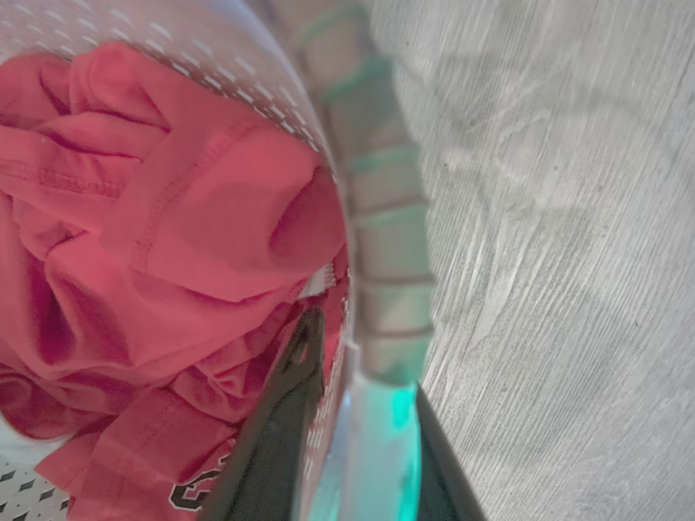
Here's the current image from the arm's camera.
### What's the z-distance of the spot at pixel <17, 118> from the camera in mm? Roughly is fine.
approx. 128 mm

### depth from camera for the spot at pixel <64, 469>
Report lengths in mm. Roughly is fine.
approx. 163 mm

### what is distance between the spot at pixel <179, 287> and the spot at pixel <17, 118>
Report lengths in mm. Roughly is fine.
approx. 92 mm

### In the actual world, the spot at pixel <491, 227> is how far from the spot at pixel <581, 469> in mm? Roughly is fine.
approx. 199 mm

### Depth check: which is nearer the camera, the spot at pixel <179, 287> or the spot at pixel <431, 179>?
the spot at pixel <179, 287>

